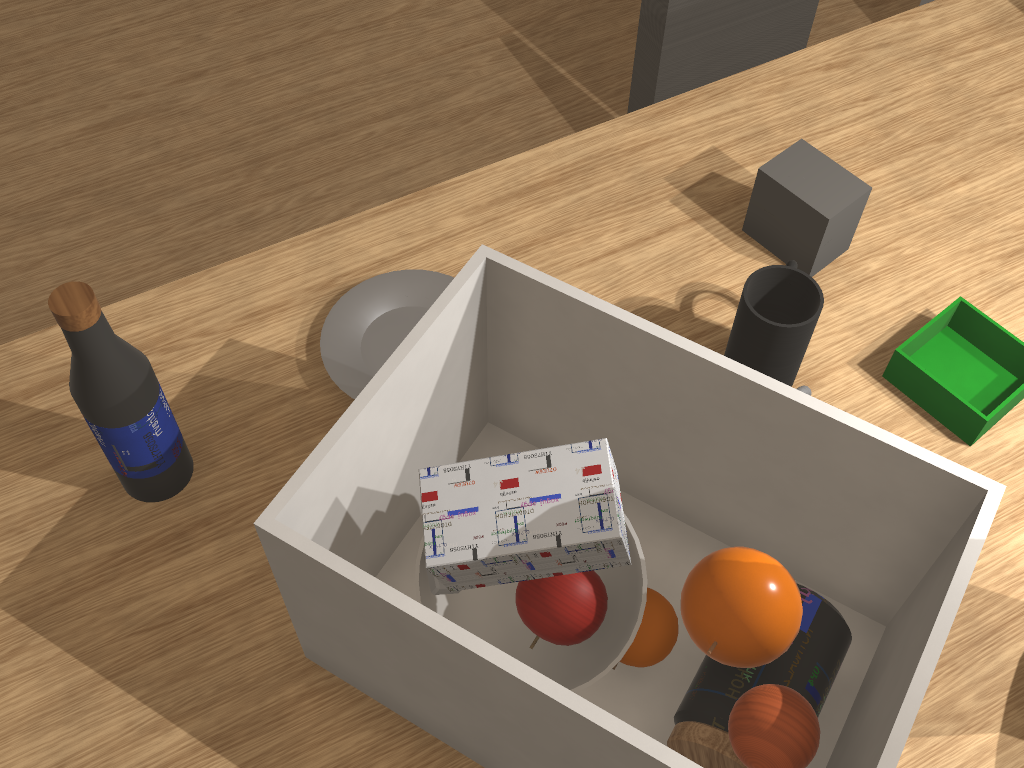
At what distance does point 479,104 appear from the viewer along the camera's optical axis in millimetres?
2248

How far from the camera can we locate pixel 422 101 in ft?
7.387

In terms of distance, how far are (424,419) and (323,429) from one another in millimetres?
173

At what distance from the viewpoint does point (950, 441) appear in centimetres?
96.1

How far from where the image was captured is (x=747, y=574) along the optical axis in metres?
0.713

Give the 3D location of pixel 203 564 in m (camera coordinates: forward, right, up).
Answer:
(0.888, -0.247, -0.144)

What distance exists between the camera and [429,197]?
1.118 m

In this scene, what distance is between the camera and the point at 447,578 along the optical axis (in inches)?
28.43

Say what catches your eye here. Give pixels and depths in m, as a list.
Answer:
- bottle (121, 399): 0.803 m
- block (805, 207): 1.008 m

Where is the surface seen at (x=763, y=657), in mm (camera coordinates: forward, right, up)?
(716, 162, -176)

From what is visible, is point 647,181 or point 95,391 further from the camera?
point 647,181

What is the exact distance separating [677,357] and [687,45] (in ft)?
4.721

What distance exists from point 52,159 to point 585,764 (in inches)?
73.73

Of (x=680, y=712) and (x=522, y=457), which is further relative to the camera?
(x=680, y=712)

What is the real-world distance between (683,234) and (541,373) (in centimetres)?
31.0

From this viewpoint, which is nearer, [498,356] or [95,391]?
[95,391]

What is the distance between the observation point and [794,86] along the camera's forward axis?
48.00 inches

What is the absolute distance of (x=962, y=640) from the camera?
0.859 metres
